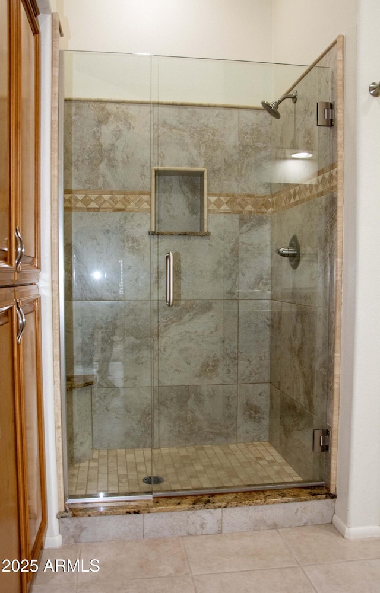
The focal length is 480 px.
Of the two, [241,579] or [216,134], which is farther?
[216,134]

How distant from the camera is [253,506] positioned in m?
2.02

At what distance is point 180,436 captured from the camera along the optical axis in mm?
2127

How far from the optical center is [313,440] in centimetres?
214

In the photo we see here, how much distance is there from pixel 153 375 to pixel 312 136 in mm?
1269

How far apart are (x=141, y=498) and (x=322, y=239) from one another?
1.36m

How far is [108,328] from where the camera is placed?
206 cm

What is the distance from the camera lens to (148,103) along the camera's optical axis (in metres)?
2.03

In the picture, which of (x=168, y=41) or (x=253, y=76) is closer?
(x=253, y=76)

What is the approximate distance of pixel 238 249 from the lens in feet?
7.00

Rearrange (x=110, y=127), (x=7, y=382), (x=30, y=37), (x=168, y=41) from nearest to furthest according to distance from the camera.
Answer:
(x=7, y=382), (x=30, y=37), (x=110, y=127), (x=168, y=41)

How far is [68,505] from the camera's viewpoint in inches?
77.2

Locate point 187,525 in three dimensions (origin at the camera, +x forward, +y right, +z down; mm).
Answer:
(1978, -11, 945)

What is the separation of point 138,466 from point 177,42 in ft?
7.83

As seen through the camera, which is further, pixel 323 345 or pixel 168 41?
pixel 168 41

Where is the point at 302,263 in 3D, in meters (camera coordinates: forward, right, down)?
(2.16, 0.51, -0.15)

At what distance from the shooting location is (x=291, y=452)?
220 centimetres

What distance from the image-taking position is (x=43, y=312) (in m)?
1.87

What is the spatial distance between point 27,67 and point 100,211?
644mm

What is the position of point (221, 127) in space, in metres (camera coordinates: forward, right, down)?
(2.09, 0.14, -0.74)

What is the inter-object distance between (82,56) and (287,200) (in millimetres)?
1059

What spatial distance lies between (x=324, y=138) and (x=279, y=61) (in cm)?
99

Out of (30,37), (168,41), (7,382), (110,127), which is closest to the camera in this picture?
(7,382)
